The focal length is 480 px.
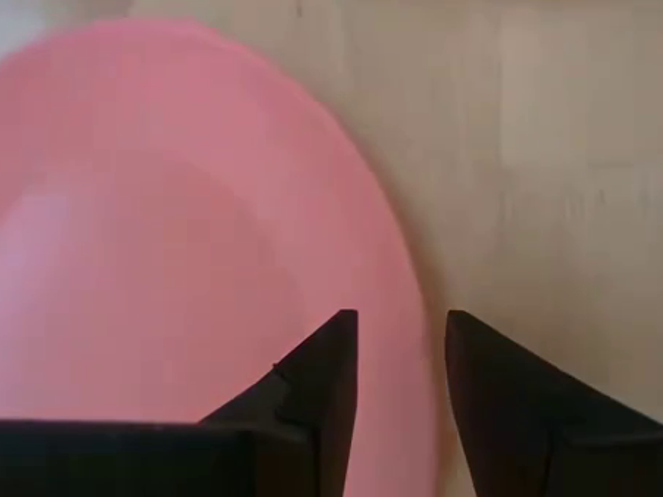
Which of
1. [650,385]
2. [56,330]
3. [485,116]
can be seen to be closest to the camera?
[650,385]

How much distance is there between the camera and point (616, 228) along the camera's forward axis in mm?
121

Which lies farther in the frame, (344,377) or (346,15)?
(346,15)

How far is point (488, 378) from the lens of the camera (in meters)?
0.074

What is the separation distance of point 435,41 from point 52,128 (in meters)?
0.144

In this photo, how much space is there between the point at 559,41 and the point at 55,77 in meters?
0.174

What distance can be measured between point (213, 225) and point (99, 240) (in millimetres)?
49

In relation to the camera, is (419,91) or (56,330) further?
(56,330)

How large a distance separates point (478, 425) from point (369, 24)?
0.130 metres

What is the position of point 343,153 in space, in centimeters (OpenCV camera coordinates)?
(0.4, -2.8, 14.2)

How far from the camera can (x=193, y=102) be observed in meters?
0.162

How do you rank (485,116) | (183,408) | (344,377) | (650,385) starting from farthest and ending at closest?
(183,408) → (485,116) → (650,385) → (344,377)

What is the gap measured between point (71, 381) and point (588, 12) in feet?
0.685

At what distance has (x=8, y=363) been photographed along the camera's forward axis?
0.615 feet

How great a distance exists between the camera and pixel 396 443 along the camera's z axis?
0.421 feet

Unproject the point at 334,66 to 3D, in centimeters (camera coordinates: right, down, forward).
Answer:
(0.1, -6.0, 15.9)

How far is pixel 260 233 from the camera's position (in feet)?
0.498

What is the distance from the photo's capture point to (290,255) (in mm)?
147

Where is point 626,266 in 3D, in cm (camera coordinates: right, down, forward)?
(7.7, 0.5, 11.9)

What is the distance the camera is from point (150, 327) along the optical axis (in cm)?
16.6

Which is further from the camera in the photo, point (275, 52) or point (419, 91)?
point (275, 52)

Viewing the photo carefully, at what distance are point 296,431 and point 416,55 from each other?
0.127 meters

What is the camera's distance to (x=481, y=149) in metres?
0.137
